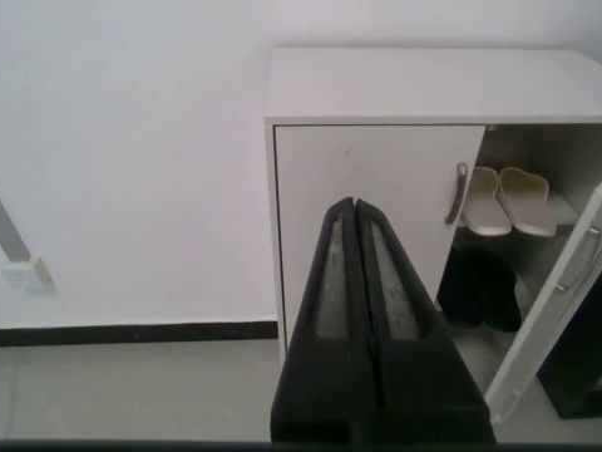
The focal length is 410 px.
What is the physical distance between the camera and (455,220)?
59.2 cm

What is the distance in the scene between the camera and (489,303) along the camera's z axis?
83.2 cm

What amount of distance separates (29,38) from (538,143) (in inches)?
38.26

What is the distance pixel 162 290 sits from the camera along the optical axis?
1098 millimetres

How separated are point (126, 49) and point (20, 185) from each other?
1.285 ft

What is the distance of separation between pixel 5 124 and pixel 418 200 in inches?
30.65

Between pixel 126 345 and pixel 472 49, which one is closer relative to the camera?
pixel 472 49

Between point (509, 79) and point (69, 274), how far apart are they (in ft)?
3.430

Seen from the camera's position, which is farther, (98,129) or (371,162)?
(98,129)

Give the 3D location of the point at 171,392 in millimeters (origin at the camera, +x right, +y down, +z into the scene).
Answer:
(-344, 443, 1109)

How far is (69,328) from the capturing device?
1.167 metres

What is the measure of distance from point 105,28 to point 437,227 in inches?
25.01

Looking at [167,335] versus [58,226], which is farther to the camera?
[167,335]

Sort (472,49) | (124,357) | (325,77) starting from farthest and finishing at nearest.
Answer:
1. (124,357)
2. (472,49)
3. (325,77)

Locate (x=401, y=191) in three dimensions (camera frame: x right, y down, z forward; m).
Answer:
(0.138, -0.047, 0.557)

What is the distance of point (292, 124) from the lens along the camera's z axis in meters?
0.484

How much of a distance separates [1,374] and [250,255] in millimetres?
774

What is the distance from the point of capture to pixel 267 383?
1.118 m

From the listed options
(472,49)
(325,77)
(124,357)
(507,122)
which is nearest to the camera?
(507,122)

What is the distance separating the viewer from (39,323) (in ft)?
3.803

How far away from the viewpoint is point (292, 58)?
66.9cm

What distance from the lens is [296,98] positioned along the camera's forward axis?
0.519m

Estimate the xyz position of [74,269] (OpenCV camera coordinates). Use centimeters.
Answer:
(-55.6, 10.7, 104.2)
